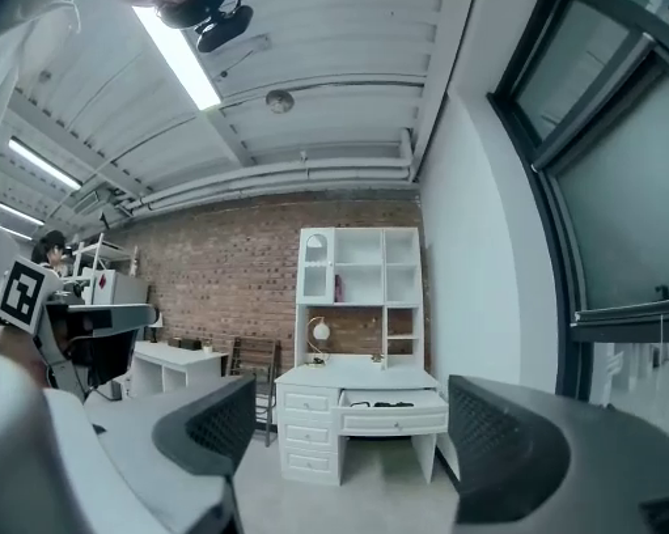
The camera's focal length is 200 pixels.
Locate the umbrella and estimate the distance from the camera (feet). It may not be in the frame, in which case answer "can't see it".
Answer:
can't see it
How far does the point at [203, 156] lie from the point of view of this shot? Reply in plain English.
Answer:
From the lens, the point at [203, 156] is about 6.9 feet away.
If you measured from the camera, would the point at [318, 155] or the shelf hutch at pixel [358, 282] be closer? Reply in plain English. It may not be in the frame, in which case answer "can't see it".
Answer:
When the point at [318, 155] and the shelf hutch at pixel [358, 282] are compared by distance to the camera, the closer is the shelf hutch at pixel [358, 282].
